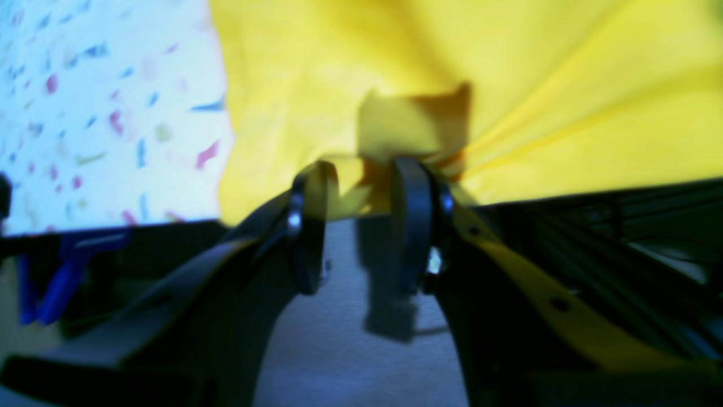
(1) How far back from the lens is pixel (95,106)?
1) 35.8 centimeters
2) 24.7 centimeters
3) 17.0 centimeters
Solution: 3
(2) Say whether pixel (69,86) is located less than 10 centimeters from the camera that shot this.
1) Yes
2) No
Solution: 2
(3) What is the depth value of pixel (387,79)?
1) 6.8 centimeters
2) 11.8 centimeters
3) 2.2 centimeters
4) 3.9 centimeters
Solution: 2
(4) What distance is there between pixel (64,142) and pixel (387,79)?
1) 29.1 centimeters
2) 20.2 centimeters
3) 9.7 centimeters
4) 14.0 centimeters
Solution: 2
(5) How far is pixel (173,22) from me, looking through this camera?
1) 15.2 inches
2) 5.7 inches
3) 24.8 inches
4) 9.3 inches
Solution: 2
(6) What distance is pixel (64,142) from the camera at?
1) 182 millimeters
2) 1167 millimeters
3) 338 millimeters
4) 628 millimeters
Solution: 1
